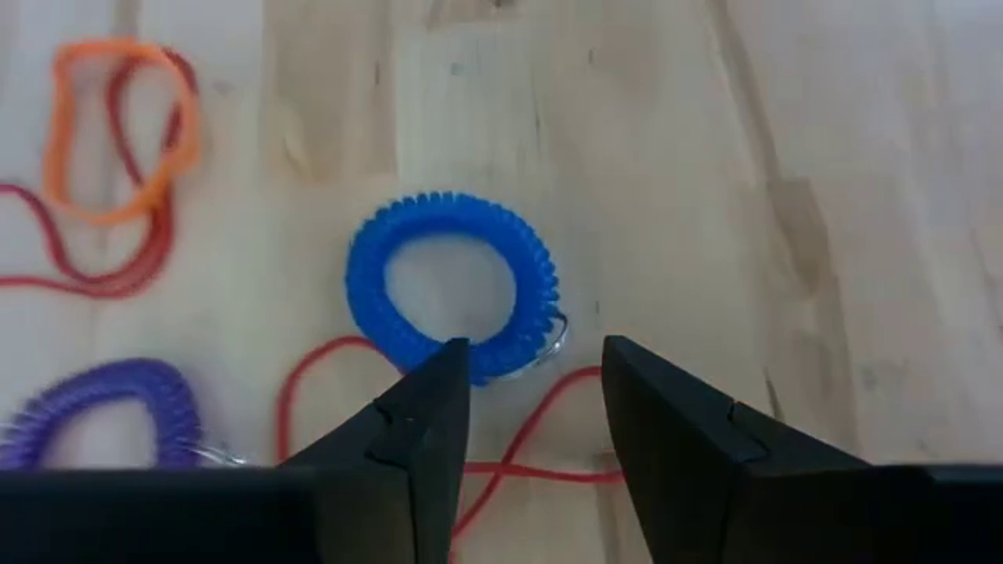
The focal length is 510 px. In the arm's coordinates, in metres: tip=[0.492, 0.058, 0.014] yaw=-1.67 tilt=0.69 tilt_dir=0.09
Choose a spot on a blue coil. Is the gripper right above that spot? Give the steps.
Blue coil: pixel (419, 216)
Where the gripper would land: (551, 377)
Error right in the picture ≈ -0.032 m
Error up in the picture ≈ 0.041 m
Picture right, in the arm's axes = (cos(yaw), sin(yaw)) = (cos(-1.67), sin(-1.67)) = (-0.099, -0.995)
Picture up, in the arm's axes = (-sin(yaw), cos(yaw)) = (0.995, -0.099)
Move = error right · picture right + error up · picture up = -0.032 · (-0.099, -0.995) + 0.041 · (0.995, -0.099) = (0.044, 0.028) m
Target = tip + move = (0.492, 0.058) + (0.044, 0.028) = (0.536, 0.086) m
Distance to move = √(0.044² + 0.028²) = 0.052 m
Lined up (within 0.02 m)? 0.052 ≥ 0.02, so no
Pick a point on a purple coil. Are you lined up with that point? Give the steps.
Purple coil: pixel (137, 378)
Where the gripper would land: (551, 377)
Error right in the picture ≈ -0.104 m
Error up in the picture ≈ 0.000 m
Picture right, in the arm's axes = (cos(yaw), sin(yaw)) = (cos(-1.67), sin(-1.67)) = (-0.099, -0.995)
Picture up, in the arm's axes = (-sin(yaw), cos(yaw)) = (0.995, -0.099)
Move = error right · picture right + error up · picture up = -0.104 · (-0.099, -0.995) + 0.000 · (0.995, -0.099) = (0.010, 0.103) m
Target = tip + move = (0.492, 0.058) + (0.010, 0.103) = (0.502, 0.161) m
Distance to move = √(0.010² + 0.103²) = 0.103 m
Lined up (within 0.02 m)? 0.103 ≥ 0.02, so no
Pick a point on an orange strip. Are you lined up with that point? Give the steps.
Orange strip: pixel (179, 157)
Where the gripper would land: (551, 377)
Error right in the picture ≈ -0.109 m
Error up in the picture ≈ 0.066 m
Picture right, in the arm's axes = (cos(yaw), sin(yaw)) = (cos(-1.67), sin(-1.67)) = (-0.099, -0.995)
Picture up, in the arm's axes = (-sin(yaw), cos(yaw)) = (0.995, -0.099)
Move = error right · picture right + error up · picture up = -0.109 · (-0.099, -0.995) + 0.066 · (0.995, -0.099) = (0.076, 0.102) m
Target = tip + move = (0.492, 0.058) + (0.076, 0.102) = (0.568, 0.160) m
Distance to move = √(0.076² + 0.102²) = 0.127 m
Lined up (within 0.02 m)? 0.127 ≥ 0.02, so no
